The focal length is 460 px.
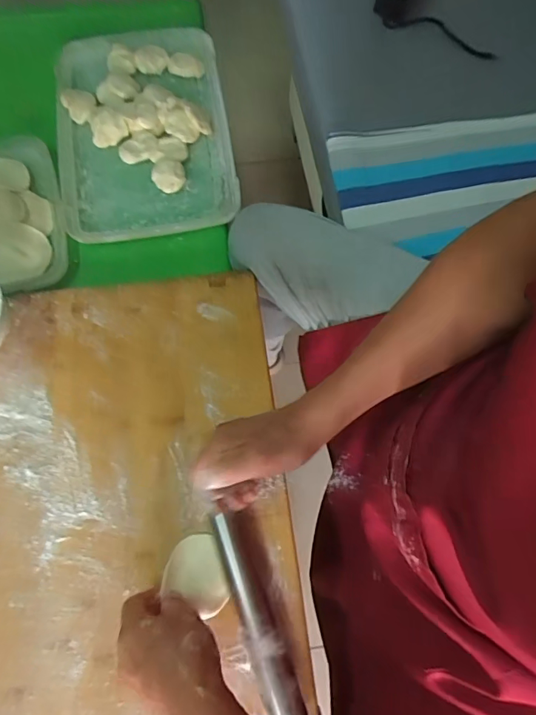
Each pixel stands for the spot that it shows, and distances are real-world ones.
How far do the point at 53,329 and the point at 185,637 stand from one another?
1.263 ft

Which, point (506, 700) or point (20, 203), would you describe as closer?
point (506, 700)

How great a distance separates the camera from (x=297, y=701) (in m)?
0.41

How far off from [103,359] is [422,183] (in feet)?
1.64

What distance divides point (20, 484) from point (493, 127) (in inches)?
31.26

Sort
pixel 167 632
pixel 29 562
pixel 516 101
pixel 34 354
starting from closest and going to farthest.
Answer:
pixel 167 632
pixel 29 562
pixel 34 354
pixel 516 101

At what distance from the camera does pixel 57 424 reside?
0.53 meters

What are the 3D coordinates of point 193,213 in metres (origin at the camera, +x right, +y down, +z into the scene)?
(-0.106, -0.206, 0.655)

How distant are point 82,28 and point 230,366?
28.72 inches

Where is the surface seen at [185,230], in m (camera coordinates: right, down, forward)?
(-0.115, -0.176, 0.637)

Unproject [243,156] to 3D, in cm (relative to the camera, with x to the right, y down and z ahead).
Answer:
(-6.7, -54.5, 124.3)

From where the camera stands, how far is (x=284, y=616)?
1.542ft

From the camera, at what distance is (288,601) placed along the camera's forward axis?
1.551 ft

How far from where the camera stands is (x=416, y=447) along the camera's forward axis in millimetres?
405

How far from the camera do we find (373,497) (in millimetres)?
473

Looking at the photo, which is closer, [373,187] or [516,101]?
[373,187]

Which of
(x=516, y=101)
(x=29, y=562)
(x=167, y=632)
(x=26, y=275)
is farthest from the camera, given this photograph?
(x=516, y=101)

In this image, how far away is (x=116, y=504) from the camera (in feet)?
1.64

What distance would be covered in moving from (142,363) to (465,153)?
1.797 ft

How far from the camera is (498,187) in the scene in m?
0.65

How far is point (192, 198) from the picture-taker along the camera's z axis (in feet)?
2.17

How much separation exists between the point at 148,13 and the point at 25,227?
0.52 meters

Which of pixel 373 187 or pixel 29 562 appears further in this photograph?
pixel 373 187
